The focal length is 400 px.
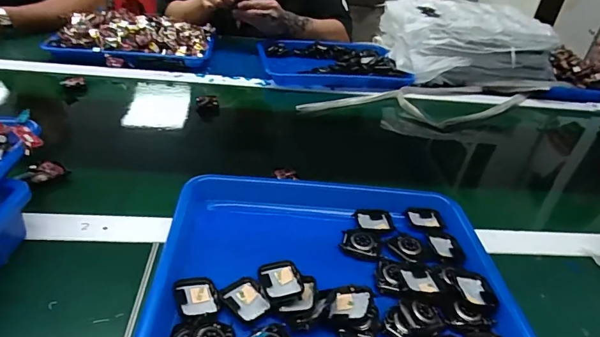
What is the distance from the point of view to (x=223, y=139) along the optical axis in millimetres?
1092

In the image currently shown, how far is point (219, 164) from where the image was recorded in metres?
1.09

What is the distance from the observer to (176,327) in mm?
331

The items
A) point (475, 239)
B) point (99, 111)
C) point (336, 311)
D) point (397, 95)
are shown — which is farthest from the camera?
point (99, 111)

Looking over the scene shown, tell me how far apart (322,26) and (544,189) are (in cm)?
72.8

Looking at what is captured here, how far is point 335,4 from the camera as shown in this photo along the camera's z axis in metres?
1.09

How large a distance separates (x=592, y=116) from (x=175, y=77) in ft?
2.85

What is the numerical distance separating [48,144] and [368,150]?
1.07m

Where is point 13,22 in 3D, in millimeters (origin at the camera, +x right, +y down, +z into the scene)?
(-660, -336, 923)

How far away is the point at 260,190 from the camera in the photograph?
489 millimetres

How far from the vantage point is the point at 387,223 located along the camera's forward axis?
0.47 meters

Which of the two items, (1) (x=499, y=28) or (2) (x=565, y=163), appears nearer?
(1) (x=499, y=28)

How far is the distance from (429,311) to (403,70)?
606 mm

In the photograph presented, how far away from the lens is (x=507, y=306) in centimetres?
36.9

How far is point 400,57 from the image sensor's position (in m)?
0.88

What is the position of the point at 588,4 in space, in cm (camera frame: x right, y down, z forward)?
(106.2, -60.2, 147.3)

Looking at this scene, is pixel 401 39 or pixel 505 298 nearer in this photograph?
pixel 505 298

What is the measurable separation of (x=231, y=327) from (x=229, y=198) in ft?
0.57

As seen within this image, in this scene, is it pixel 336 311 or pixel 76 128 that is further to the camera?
pixel 76 128

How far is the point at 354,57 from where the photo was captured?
92.7 centimetres

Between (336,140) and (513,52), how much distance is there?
705 mm

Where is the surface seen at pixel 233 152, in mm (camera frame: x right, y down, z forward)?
(-187, -44, 1121)

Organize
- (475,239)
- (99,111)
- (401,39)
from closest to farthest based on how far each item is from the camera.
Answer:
(475,239) → (401,39) → (99,111)
